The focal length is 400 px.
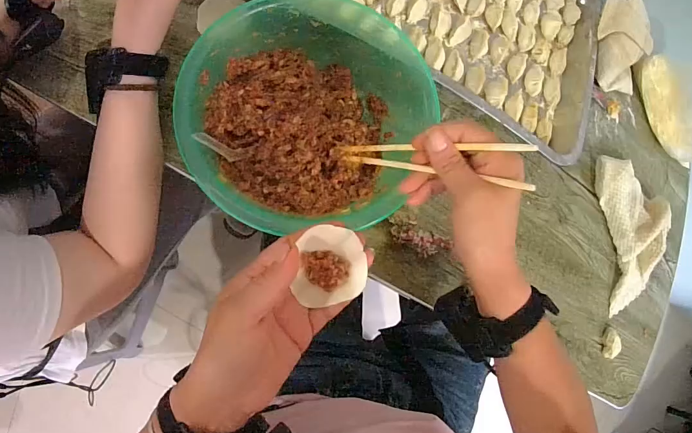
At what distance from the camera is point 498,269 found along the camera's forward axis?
0.266m

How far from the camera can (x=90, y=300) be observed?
283 millimetres

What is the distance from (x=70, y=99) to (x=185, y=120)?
0.620ft

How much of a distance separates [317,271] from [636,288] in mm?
508

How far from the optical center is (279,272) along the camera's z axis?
9.54 inches

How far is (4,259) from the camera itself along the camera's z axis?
0.685 feet

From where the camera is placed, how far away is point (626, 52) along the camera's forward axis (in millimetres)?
440

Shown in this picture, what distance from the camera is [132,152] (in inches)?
12.60

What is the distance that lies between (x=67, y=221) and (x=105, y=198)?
0.682ft

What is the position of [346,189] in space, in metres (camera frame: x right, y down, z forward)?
(0.000, -0.025, 0.372)

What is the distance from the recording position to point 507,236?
0.859 ft

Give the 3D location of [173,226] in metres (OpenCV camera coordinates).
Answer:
(-0.255, 0.014, 0.549)

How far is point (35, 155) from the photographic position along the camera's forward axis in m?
0.404

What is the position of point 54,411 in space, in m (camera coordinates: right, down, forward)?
(-0.888, 0.620, 0.878)

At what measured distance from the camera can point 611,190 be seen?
44.9cm

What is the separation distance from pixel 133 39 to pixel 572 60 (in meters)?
0.572

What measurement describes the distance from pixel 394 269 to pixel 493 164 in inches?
7.11
